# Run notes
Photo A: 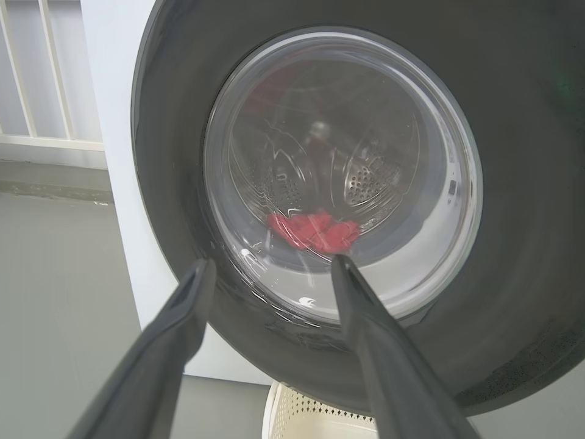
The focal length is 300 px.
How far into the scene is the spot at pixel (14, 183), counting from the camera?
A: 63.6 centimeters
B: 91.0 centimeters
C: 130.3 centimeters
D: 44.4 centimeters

C: 130.3 centimeters

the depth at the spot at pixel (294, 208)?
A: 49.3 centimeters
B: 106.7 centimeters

A: 49.3 centimeters

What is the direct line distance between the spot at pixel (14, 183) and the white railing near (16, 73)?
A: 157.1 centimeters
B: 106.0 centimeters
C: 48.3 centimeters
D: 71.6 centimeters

C: 48.3 centimeters

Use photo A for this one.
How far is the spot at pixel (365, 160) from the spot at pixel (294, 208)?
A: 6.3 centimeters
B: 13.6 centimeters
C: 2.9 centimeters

B: 13.6 centimeters

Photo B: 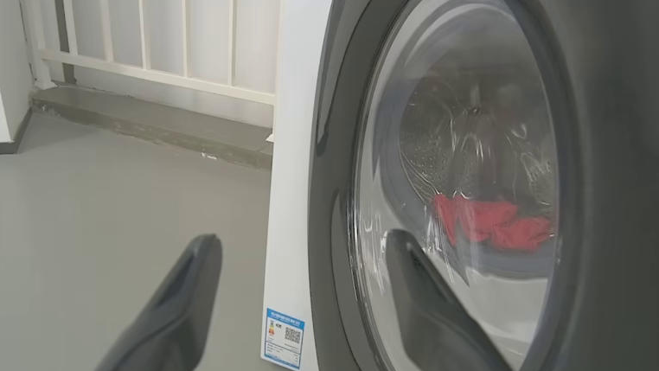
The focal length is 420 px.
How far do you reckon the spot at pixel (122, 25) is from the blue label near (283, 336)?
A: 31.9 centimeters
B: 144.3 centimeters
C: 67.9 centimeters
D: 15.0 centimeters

B: 144.3 centimeters

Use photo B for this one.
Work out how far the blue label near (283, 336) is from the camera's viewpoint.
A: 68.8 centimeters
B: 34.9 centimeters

A: 68.8 centimeters

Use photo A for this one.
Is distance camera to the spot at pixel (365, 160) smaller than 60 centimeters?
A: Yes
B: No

A: Yes

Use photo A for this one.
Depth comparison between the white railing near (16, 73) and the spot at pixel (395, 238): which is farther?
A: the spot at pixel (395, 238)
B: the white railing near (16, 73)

B: the white railing near (16, 73)

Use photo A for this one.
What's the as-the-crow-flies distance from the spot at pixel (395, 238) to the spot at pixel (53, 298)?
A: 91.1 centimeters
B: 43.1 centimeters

A: 91.1 centimeters

